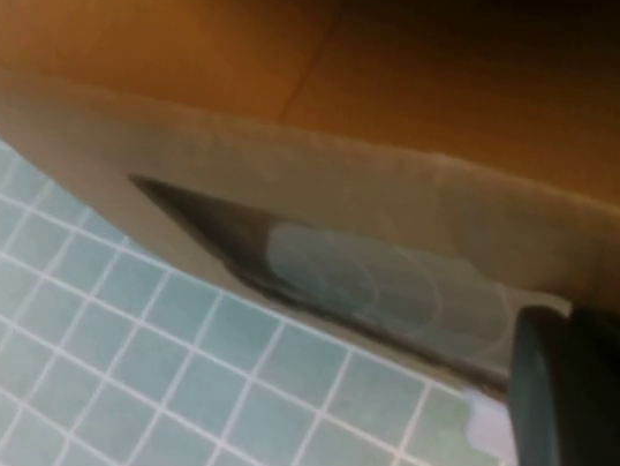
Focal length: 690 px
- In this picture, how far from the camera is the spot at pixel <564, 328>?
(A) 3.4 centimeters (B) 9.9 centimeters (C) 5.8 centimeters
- B
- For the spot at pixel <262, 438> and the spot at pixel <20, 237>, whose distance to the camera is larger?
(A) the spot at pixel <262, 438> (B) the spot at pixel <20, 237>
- B
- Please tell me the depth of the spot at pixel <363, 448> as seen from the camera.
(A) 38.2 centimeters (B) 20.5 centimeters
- A
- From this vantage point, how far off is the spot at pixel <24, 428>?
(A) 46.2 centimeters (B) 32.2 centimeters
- A
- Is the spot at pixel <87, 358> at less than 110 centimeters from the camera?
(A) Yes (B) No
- A
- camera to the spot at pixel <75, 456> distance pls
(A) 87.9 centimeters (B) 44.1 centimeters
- B
